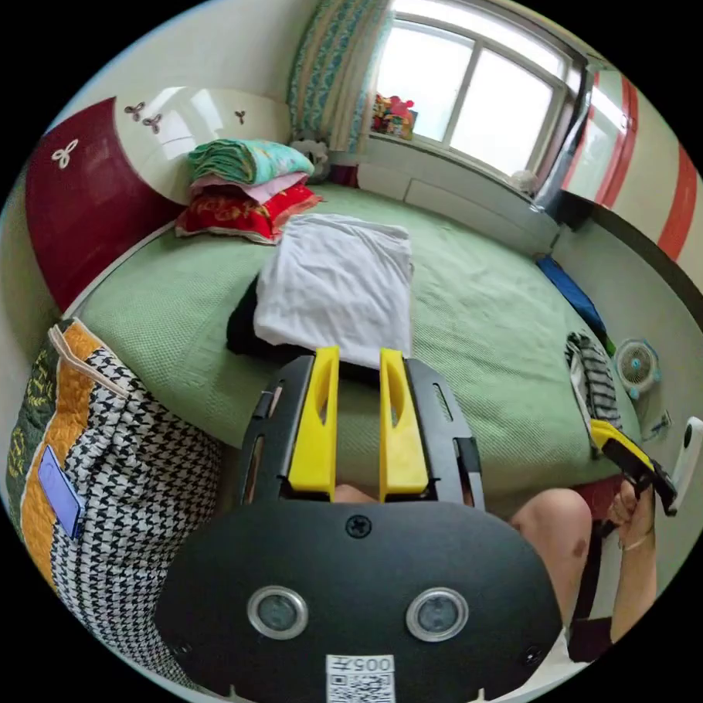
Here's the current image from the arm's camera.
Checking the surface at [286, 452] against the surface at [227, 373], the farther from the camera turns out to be the surface at [227, 373].
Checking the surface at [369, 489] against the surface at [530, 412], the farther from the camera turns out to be the surface at [530, 412].
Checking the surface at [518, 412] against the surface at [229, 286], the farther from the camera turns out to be the surface at [229, 286].
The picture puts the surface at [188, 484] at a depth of 0.35 m.
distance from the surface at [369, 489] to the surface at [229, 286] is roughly 0.47 m
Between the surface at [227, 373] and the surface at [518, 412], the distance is 0.52 m.
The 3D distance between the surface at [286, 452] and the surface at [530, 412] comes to 0.48 m.
